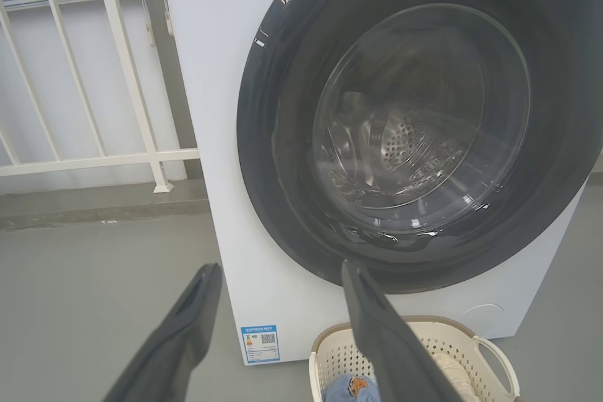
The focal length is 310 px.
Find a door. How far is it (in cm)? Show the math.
Pixel: (279, 154)
Edge pixels: (237, 147), (602, 147)
Size in the image = 602 - 237 = 365 px
Real size ≈ 47.9 cm
Distance from the camera = focal length * real size / size in the image = 310 * 47.9 / 365 = 40.7 cm
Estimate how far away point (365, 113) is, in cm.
44.8
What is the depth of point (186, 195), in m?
1.240
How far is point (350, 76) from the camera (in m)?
0.407
